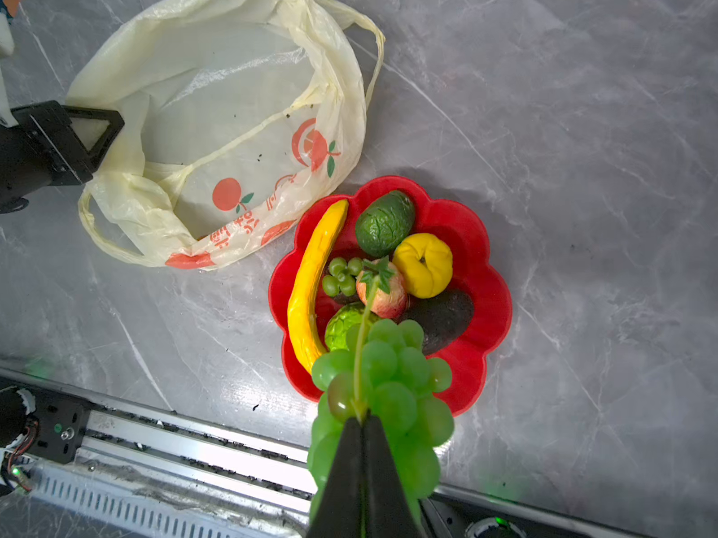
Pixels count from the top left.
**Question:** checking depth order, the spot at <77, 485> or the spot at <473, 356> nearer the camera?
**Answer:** the spot at <473, 356>

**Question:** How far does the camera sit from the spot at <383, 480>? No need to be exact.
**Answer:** about 0.07 m

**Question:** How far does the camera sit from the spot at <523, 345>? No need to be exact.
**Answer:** about 0.34 m

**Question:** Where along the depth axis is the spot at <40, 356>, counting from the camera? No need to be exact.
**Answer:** about 0.42 m

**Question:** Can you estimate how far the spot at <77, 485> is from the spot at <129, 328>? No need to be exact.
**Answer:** about 0.18 m

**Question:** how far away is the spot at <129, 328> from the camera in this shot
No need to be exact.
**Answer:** about 0.41 m

